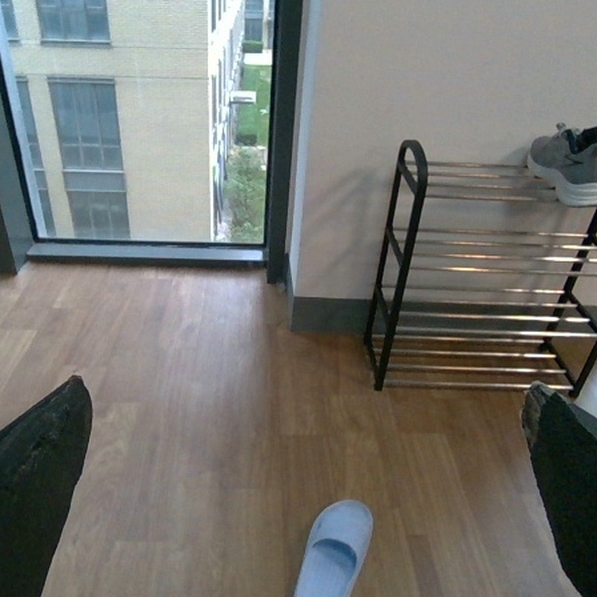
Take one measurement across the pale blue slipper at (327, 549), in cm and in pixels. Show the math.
True size ~ 8.8 cm
Opposite edges: (307, 544), (364, 558)
Apparent size = sqrt((364 - 307)**2 + (558 - 544)**2) = 59 px
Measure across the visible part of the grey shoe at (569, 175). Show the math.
True size ~ 12.8 cm
Opposite edges: (569, 129), (569, 205)
Apparent size = 205 - 129 = 76 px
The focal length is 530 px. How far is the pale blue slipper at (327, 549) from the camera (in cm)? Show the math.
Depth = focal length * true size / apparent size = 530 * 8.8 / 59 = 79.1 cm
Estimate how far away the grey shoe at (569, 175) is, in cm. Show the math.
Depth = focal length * true size / apparent size = 530 * 12.8 / 76 = 89.3 cm
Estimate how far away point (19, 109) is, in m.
1.499
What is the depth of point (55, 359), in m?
1.223
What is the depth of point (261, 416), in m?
1.060
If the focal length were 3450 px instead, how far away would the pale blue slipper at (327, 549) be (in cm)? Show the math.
Depth = focal length * true size / apparent size = 3450 * 8.8 / 59 = 514.6 cm
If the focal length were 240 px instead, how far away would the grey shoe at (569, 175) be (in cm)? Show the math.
Depth = focal length * true size / apparent size = 240 * 12.8 / 76 = 40.4 cm
